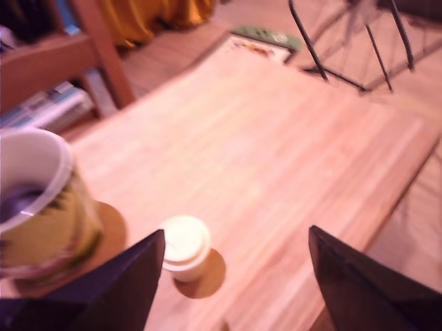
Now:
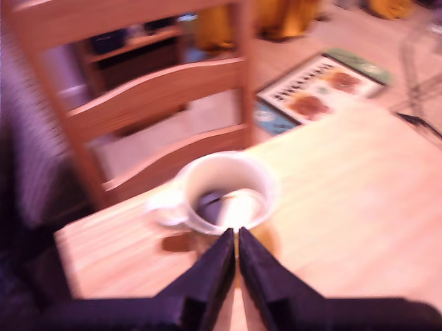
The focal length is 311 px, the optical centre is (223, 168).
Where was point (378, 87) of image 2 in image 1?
[289, 53]
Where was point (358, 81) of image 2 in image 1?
[269, 52]
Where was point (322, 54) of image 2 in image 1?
[229, 33]
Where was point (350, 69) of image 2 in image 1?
[260, 42]
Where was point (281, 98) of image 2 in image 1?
hidden
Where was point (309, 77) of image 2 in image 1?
hidden
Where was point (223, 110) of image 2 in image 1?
hidden
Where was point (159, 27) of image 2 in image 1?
[39, 35]
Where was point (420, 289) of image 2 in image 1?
[304, 230]
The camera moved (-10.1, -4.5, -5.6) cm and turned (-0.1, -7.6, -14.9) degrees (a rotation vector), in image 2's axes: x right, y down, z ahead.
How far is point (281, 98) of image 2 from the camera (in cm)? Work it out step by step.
In image 1: hidden, so can't triangulate
Depth by eye ~ 158.6 cm
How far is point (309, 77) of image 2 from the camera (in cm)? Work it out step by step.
In image 1: hidden, so can't triangulate
Depth by eye ~ 170.1 cm
